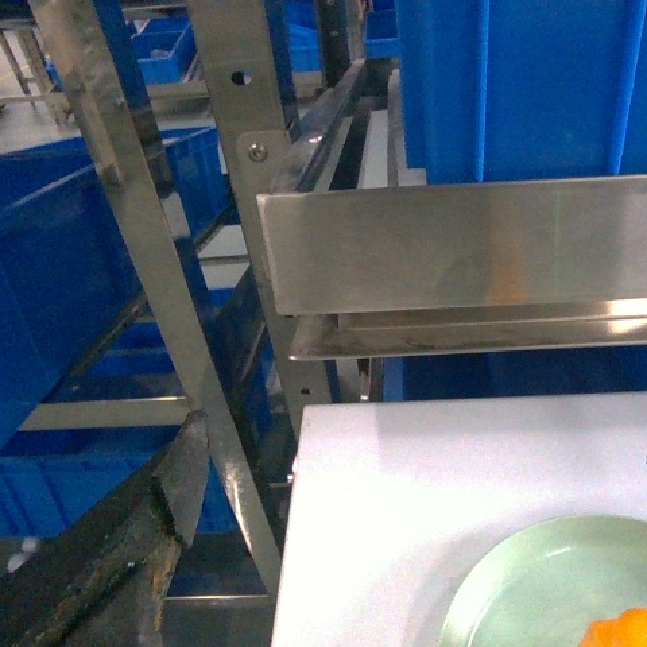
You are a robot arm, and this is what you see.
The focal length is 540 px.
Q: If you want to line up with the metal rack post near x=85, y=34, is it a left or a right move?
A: left
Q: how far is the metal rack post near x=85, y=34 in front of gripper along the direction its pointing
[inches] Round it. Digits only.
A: 11
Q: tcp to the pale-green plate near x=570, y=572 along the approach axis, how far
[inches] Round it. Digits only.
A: 4
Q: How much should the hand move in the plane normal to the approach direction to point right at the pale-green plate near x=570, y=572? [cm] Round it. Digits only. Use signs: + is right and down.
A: 10, 19
